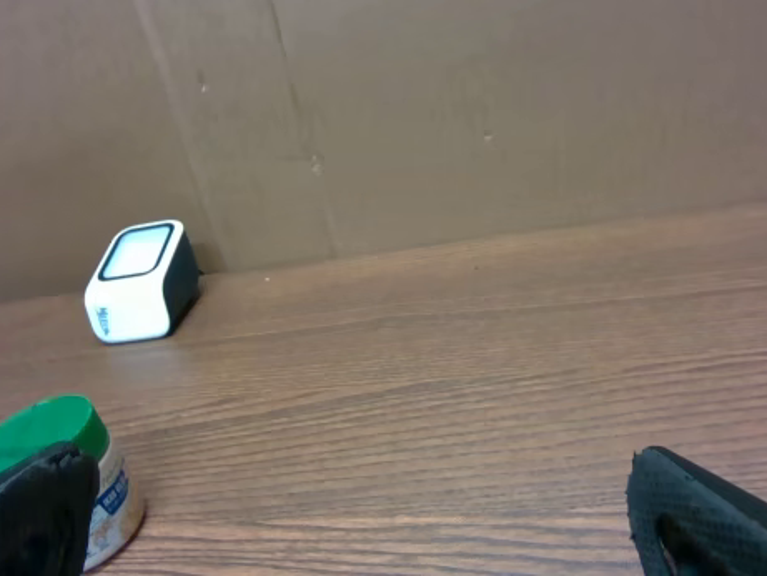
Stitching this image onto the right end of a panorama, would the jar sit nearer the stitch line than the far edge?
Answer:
Yes
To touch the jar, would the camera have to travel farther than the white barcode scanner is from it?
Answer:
No
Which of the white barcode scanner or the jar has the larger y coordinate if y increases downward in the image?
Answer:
The jar
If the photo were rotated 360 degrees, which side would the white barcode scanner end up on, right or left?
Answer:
Left
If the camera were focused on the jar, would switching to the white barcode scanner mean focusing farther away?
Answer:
Yes
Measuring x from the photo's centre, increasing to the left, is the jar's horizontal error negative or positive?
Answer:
Positive
